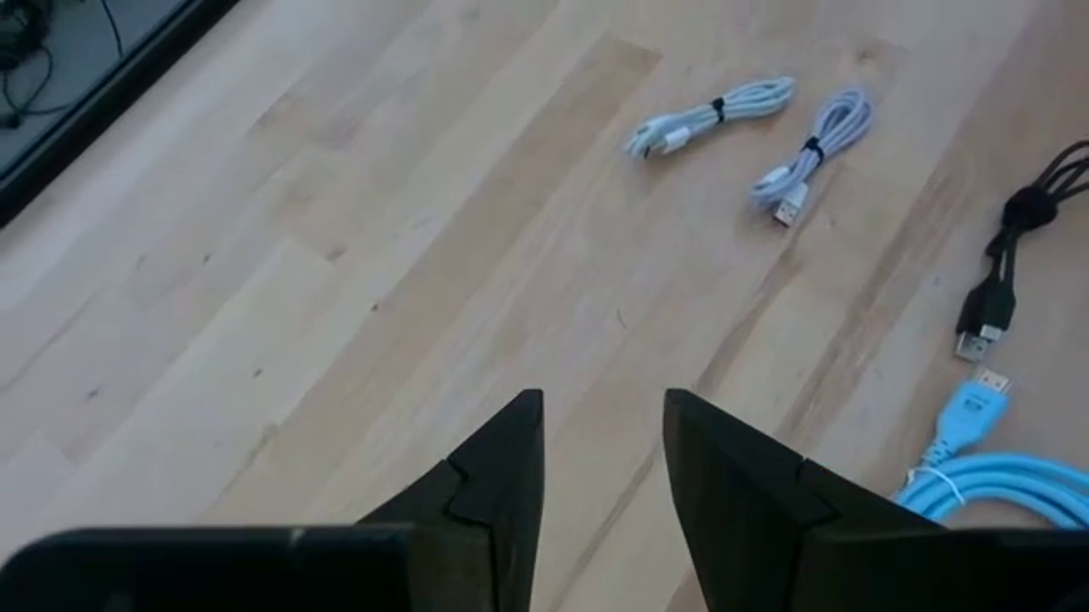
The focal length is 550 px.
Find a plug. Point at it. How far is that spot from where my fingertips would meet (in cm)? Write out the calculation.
Where the fingertips would meet: pixel (600, 408), depth: about 11.0 cm
Plug: pixel (974, 410), depth: about 26.3 cm
Ahead = object depth - fingertip depth = 26.3 - 11.0 = 15.3 cm
Right of the fingertips: about 19.5 cm
Down from the fingertips: about 2.9 cm
Distance = sqrt(ahead^2 + right^2 + down^2) = sqrt(15.3^2 + 19.5^2 + 2.9^2) = 25.0 cm
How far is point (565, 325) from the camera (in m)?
0.326
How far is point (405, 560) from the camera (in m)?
0.035
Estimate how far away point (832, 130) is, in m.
0.329
